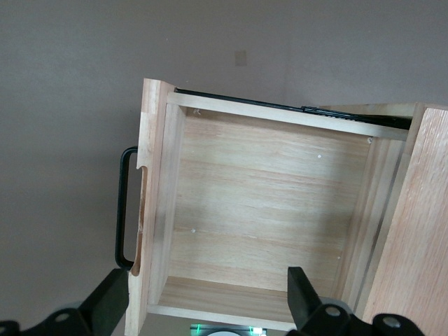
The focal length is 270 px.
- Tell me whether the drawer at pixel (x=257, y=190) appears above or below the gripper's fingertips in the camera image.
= above
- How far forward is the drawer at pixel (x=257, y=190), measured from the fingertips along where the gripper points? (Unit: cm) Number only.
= 23.1
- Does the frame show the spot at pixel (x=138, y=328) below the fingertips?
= yes
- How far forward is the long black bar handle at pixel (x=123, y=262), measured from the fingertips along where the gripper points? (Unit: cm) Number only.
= 18.2
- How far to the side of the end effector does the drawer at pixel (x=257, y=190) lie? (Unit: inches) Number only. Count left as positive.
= -2.3
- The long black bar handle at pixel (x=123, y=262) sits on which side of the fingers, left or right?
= left
